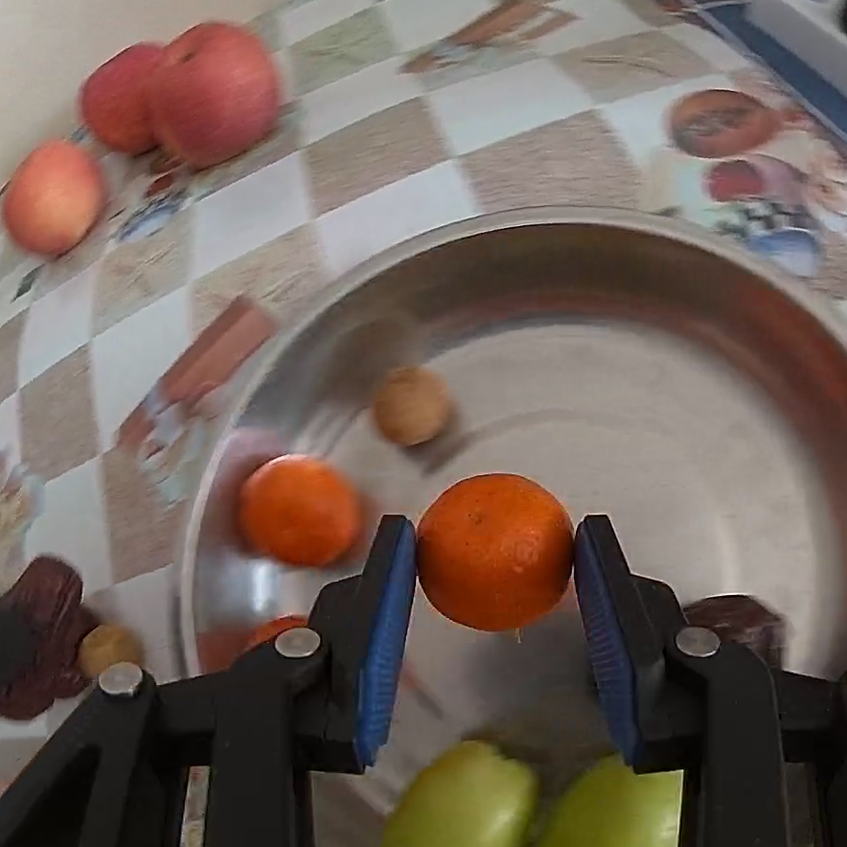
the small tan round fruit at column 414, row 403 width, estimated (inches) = 0.9
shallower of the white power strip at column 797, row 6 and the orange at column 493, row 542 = orange
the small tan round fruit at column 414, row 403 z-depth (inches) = 7.1
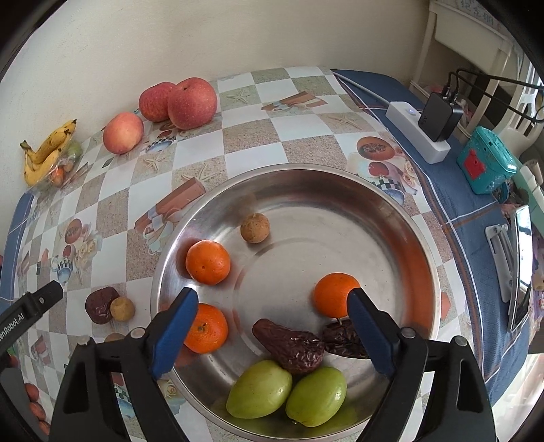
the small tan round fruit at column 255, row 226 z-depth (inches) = 6.6
